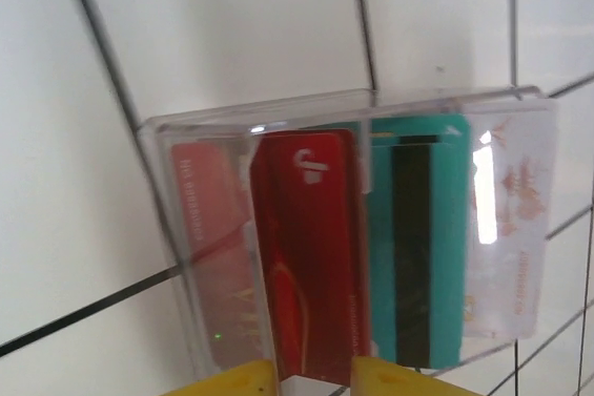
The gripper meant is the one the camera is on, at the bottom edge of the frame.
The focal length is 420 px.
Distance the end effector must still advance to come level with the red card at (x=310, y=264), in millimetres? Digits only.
43
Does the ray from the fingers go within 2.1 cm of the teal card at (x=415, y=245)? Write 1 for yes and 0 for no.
0
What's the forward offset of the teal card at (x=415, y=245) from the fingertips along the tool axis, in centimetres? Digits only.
5.4
